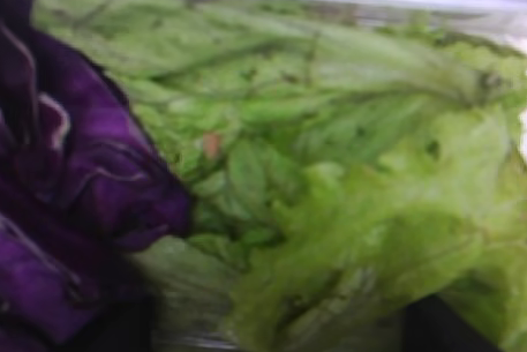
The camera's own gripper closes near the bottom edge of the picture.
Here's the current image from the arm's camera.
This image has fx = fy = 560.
(1) Operator question: how far should I jog the arm left/right and up/down to center on the lettuce @ <369, 211>?
A. 14 millimetres right and 38 millimetres up
B. 14 millimetres right and 38 millimetres down
Solution: A.
(2) What's the planar correction from the current tool axis to the purple cabbage @ <13, 211>?
A. 46 millimetres left and 33 millimetres up
B. 46 millimetres right and 33 millimetres up
C. 46 millimetres left and 33 millimetres down
D. 46 millimetres right and 33 millimetres down
Solution: A.
(3) Compute the depth of the lettuce @ <369, 211> in camera coordinates.
A. 88 millimetres
B. 180 millimetres
C. 366 millimetres
Solution: A.
